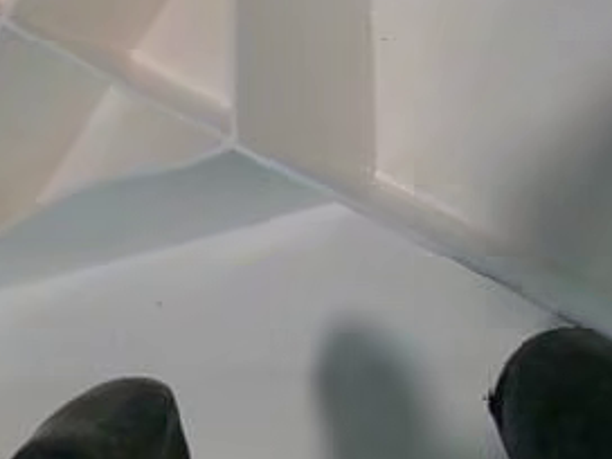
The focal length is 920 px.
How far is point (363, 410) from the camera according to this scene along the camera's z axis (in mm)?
148

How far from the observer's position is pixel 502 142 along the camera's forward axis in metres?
0.136

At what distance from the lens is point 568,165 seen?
0.422 feet

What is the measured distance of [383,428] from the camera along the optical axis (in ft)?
0.472

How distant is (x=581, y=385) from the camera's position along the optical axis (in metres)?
0.088

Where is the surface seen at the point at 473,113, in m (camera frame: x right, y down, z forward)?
(0.026, -0.017, 0.141)

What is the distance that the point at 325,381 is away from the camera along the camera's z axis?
0.154 m

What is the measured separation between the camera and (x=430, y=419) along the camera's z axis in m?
0.138

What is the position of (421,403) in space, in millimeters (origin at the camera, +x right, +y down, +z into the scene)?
(18, 27, 140)

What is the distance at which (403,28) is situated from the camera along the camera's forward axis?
15.2cm

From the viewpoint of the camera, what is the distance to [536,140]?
0.133 meters

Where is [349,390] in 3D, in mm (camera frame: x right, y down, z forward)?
(8, 27, 150)
